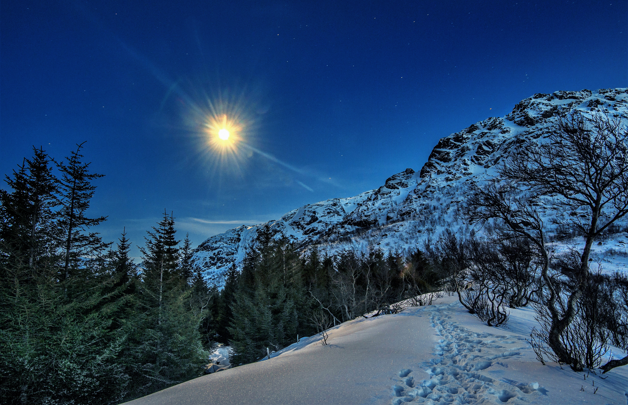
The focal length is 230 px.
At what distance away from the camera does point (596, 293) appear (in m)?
5.14

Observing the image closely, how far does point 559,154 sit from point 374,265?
34.2m

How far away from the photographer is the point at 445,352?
6.05 meters

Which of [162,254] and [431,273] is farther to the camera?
[431,273]

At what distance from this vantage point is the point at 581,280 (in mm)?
4820

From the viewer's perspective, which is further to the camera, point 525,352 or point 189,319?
point 189,319

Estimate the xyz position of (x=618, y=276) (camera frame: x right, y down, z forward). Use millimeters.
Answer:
(34534, 8427, 26141)

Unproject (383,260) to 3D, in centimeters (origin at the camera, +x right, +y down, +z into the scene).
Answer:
(1238, 1040, 4109)

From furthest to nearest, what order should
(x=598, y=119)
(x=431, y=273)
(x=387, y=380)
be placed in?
(x=431, y=273), (x=598, y=119), (x=387, y=380)

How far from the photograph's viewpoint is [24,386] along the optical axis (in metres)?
8.33

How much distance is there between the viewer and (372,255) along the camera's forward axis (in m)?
51.4

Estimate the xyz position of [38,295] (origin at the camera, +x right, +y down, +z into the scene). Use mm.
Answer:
(-10856, 3660, 9086)

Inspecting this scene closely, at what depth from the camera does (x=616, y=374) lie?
12.8 ft

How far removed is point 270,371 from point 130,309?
43.5 ft

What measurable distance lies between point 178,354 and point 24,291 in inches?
319

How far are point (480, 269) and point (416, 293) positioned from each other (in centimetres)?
1248

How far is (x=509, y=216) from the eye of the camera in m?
7.51

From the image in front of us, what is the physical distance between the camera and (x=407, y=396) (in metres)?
3.88

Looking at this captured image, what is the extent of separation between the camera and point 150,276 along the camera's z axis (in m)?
15.8

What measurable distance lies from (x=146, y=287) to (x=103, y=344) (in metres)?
3.65

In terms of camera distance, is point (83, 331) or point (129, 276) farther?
point (129, 276)

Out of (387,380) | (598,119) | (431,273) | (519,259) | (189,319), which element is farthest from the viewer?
(431,273)

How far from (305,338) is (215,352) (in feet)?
56.7
